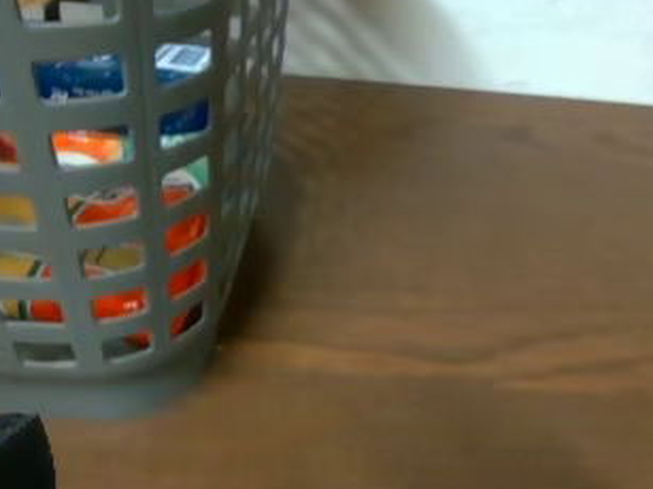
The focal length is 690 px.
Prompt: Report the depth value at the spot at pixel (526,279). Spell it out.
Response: Thirty-nine centimetres.

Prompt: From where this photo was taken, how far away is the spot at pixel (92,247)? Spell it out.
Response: Twenty-four centimetres.

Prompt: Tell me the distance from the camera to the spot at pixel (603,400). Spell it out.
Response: Thirty-two centimetres.

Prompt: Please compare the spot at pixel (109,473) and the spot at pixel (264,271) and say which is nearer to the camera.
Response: The spot at pixel (109,473).

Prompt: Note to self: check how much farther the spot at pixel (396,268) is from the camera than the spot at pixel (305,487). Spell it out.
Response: Eleven centimetres.

